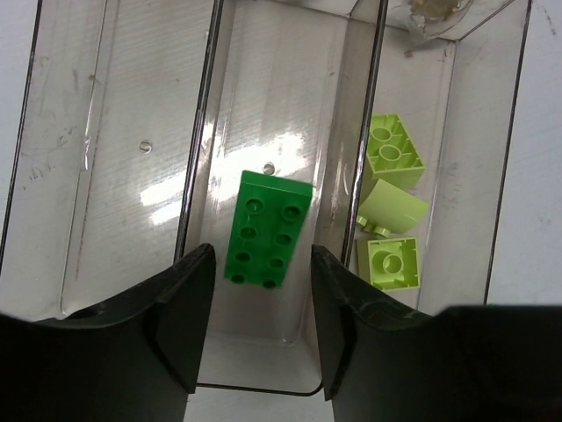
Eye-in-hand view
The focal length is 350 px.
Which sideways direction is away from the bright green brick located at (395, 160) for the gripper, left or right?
left
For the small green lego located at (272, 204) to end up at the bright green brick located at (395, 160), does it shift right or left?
right
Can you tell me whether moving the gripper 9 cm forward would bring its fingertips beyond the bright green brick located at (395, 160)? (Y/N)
Y
